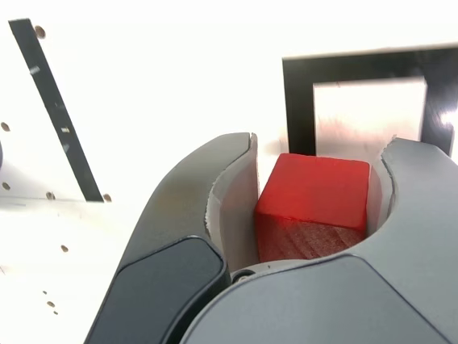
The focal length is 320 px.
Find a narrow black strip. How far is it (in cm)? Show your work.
Pixel: (58, 111)
Edge pixels: (19, 19), (97, 201)
Apparent size = √((97 - 19)² + (201 - 19)²) = 198 px
Actual size ≈ 14.8 cm
Depth = focal length × actual size / apparent size = 320 × 14.8 / 198 = 23.9 cm
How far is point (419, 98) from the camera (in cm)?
17.6
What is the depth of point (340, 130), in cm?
19.6
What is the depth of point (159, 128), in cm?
22.8
